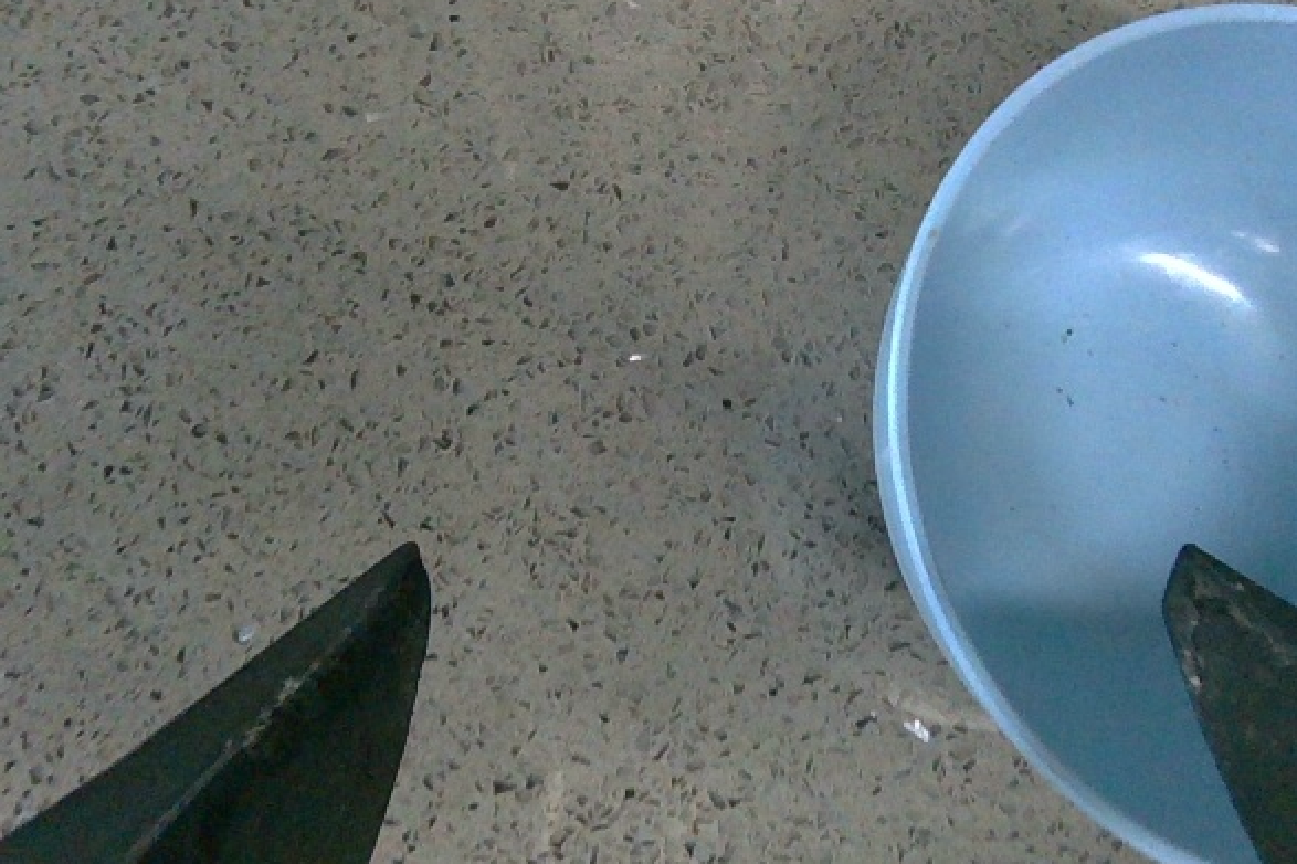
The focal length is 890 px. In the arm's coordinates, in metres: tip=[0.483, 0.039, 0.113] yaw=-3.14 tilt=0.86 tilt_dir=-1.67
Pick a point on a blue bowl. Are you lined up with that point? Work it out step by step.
Blue bowl: pixel (1145, 356)
Spot straight below the gripper: (706, 621)
Offset right in the picture ~ 0.092 m
Offset up in the picture ~ 0.056 m
Picture right, in the arm's axes = (cos(yaw), sin(yaw)) = (cos(-3.14), sin(-3.14)) = (-1.000, -0.002)
Picture up, in the arm's axes = (-sin(yaw), cos(yaw)) = (0.002, -1.000)
Move = offset right * picture right + offset up * picture up = 0.092 * (-1.000, -0.002) + 0.056 * (0.002, -1.000) = (-0.092, -0.056) m
New position = tip + move = (0.483, 0.039) + (-0.092, -0.056) = (0.391, -0.017) m
Length of the move = sqrt((-0.092)**2 + (-0.056)**2) = 0.108 m
Lined up (within 0.02 m)? 0.108 >= 0.02, so no
